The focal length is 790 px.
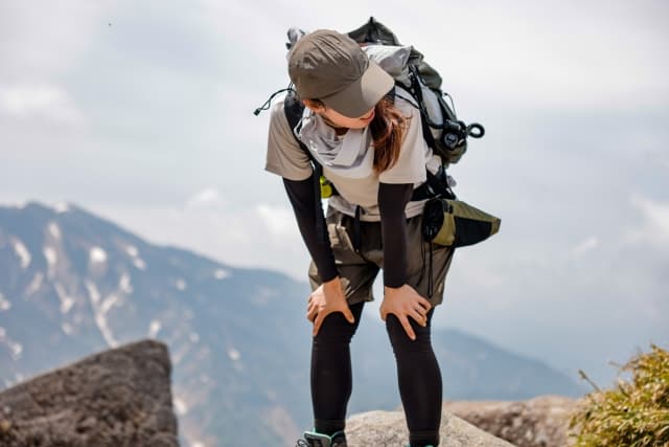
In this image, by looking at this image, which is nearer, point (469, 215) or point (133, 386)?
point (469, 215)

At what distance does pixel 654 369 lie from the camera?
16.9 feet

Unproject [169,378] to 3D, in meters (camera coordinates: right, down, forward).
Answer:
(-2.56, 2.41, 12.31)

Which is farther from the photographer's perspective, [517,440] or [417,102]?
[517,440]

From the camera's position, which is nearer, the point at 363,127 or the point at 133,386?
the point at 363,127

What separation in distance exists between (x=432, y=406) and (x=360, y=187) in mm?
1273

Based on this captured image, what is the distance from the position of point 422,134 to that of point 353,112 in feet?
2.00

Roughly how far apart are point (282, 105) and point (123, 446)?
322 inches

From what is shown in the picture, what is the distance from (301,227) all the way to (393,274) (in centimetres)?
62

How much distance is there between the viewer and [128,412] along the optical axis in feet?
37.1

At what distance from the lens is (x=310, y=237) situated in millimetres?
4527

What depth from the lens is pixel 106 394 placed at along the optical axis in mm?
11164

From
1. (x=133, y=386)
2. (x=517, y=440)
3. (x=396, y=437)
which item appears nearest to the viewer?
(x=396, y=437)

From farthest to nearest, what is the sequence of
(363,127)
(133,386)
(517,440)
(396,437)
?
(133,386) > (517,440) > (396,437) > (363,127)

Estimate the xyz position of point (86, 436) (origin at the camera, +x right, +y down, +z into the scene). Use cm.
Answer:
(-336, 287, 1070)

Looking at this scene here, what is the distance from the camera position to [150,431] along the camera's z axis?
1137 cm

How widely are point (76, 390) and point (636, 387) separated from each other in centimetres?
811

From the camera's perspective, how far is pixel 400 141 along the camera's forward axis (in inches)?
159

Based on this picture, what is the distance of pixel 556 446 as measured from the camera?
26.5 ft

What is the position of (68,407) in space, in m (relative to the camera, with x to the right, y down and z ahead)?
(-3.65, 2.53, 10.87)

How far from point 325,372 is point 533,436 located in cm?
468

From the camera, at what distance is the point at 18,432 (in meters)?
10.3

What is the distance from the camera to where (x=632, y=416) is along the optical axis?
4.91 metres
